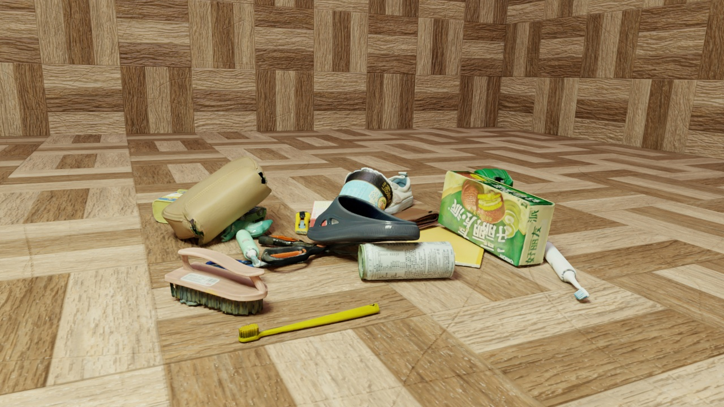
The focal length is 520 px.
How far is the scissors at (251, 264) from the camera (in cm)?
84.3
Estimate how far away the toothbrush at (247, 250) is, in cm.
87.2
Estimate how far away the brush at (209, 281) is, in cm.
70.3
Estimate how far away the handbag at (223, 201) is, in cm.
99.6
